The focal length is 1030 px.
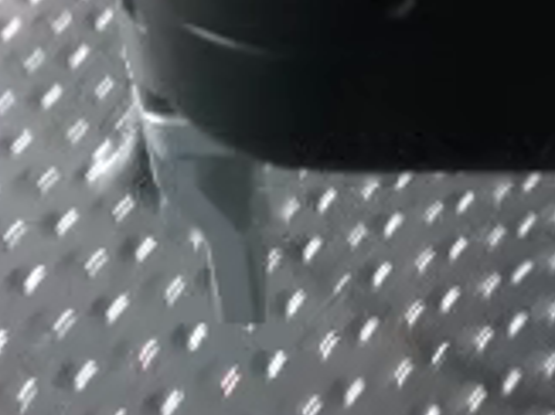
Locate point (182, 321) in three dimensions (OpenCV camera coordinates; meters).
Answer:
(-0.023, 0.028, 0.251)

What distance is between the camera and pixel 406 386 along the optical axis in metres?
0.254

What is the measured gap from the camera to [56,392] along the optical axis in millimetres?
230

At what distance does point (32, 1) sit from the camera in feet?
1.041

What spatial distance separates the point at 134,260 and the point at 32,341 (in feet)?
0.113

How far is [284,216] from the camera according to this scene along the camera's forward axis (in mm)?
282

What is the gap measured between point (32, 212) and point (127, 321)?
0.128 ft

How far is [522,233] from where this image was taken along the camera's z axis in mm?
303

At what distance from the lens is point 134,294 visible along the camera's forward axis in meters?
0.253

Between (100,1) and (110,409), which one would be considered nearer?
(110,409)

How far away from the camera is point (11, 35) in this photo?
30.5cm

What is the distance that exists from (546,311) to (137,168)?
0.119 metres

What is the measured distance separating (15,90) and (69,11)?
4.0cm

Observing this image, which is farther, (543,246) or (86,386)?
(543,246)

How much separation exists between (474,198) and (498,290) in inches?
1.38

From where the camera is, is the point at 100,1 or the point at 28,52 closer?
the point at 28,52

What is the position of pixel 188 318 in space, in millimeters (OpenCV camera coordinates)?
(-21, 27, 252)

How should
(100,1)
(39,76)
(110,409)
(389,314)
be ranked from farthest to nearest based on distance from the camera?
(100,1) > (39,76) > (389,314) > (110,409)

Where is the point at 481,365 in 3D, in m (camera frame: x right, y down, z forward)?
(0.053, 0.041, 0.264)

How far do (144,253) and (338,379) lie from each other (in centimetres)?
5.8

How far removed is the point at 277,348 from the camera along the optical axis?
0.827 feet

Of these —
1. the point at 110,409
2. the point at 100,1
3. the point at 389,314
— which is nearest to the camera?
the point at 110,409

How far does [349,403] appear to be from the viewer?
0.808ft
